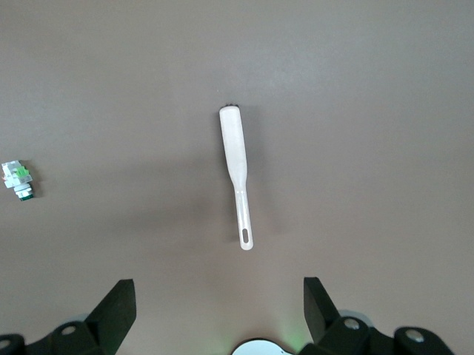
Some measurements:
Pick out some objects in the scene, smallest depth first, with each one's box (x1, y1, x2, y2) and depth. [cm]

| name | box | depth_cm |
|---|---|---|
| white plastic spatula | [219, 106, 253, 250] | 55.2 |
| small white green toy | [1, 160, 34, 200] | 59.9 |

